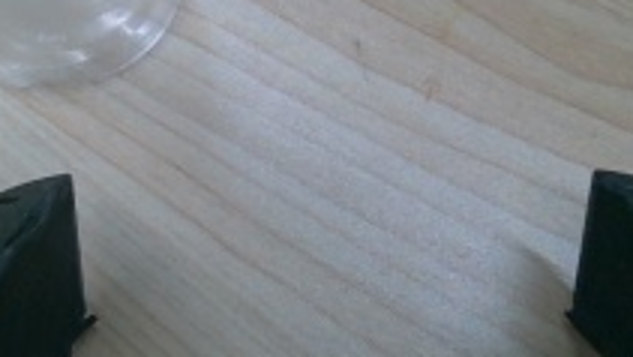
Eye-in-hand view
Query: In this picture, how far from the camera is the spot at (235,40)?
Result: 0.127 m
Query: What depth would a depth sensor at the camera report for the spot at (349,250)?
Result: 0.108 m
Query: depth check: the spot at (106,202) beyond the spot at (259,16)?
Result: no
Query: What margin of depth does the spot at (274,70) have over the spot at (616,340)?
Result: 0.040 m
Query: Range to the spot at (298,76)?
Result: 0.124 m
